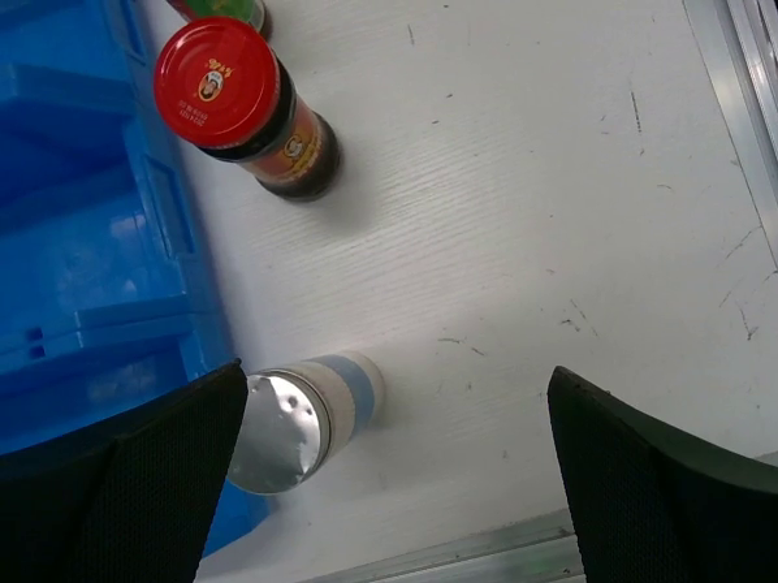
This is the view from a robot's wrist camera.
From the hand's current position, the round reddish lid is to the left.
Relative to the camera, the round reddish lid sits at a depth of twenty-six centimetres.
